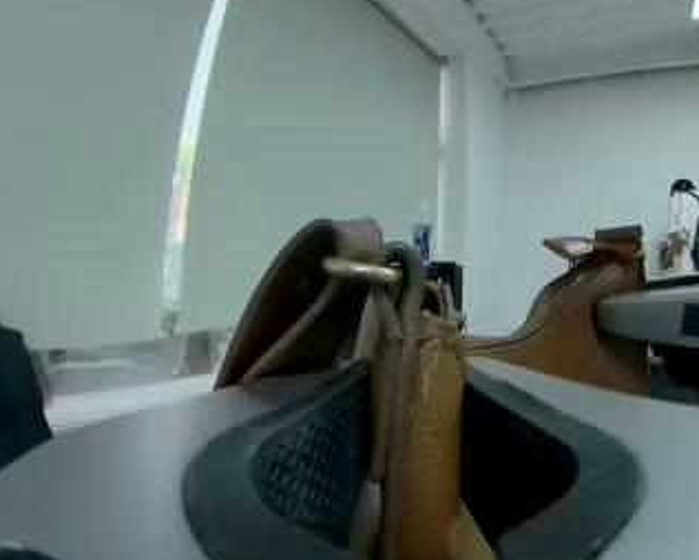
Can you estimate how far the leather strap seen at column 412, row 448 is from pixel column 481, row 116, in meters? No need to be exact. Tell me briefly. Roughly 2.9 metres.
Depth check: which is nearer the camera, the leather strap seen at column 412, row 448 or pixel column 481, row 116? Tell me briefly. the leather strap seen at column 412, row 448
Is it pixel column 554, row 122 or pixel column 136, row 355 that's closer to the camera? Tell me briefly. Should be pixel column 136, row 355.
Tell me which of pixel column 472, row 171 and pixel column 133, row 339 is more distant from the lens. Tell me briefly. I'd go with pixel column 472, row 171.
camera to pixel column 684, row 21 distance pls
(in meters) No need to be exact. Tell me briefly. The camera is 1.3 metres from pixel column 684, row 21.
Length of the straight line joining pixel column 472, row 171 and pixel column 684, row 21, in meters? No need to be exact. Tell me briefly. Just about 2.3 metres.
Can you tell how far pixel column 558, row 52 is from the camera, in meters? No need to be exact. Tell me briefly. Looks like 2.3 metres.
